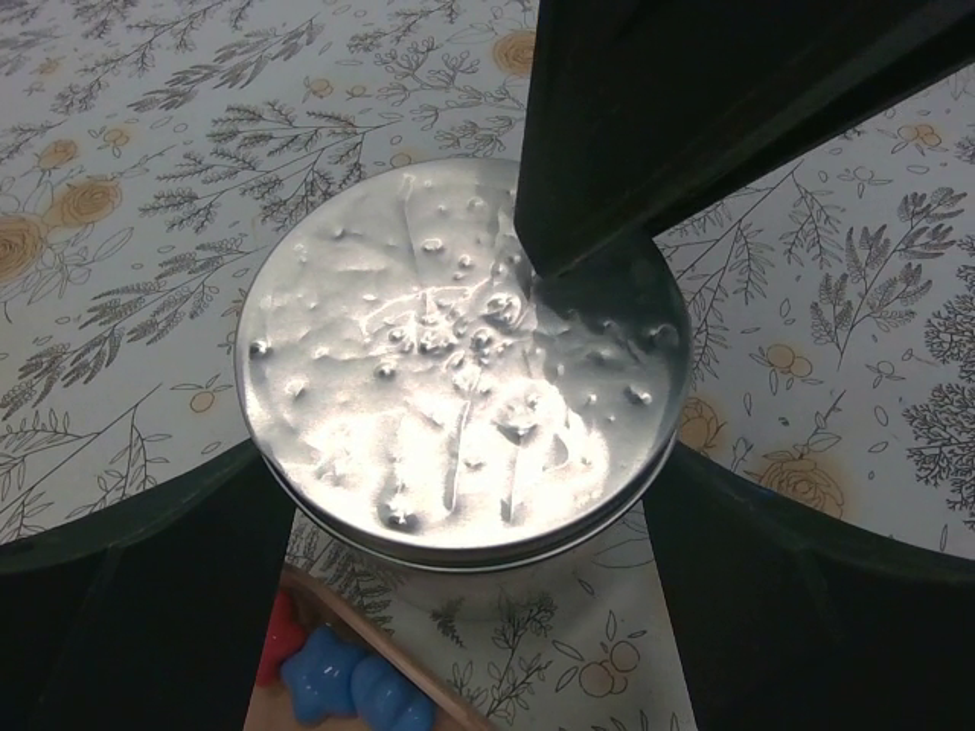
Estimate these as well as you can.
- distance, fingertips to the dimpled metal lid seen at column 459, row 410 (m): 0.051
